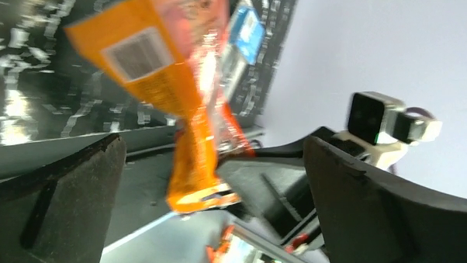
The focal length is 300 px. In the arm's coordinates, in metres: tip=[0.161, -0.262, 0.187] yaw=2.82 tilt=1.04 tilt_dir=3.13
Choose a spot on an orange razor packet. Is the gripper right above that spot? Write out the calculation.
Orange razor packet: pixel (159, 42)
Going straight down, the gripper lands at: (16, 57)
Gap right in the image ≈ 0.034 m
Gap up in the image ≈ 0.027 m
Image right, in the arm's axes = (cos(yaw), sin(yaw)) = (cos(2.82), sin(2.82)) = (-0.949, 0.316)
Image up, in the arm's axes = (-sin(yaw), cos(yaw)) = (-0.316, -0.949)
Move = gap right × image right + gap up × image up = 0.034 × (-0.949, 0.316) + 0.027 × (-0.316, -0.949) = (-0.041, -0.015) m
Goal = tip + move = (0.161, -0.262) + (-0.041, -0.015) = (0.120, -0.277) m
Length of the move = √((-0.041)² + (-0.015)²) = 0.044 m
Lined up (within 0.02 m)? 0.044 ≥ 0.02, so no
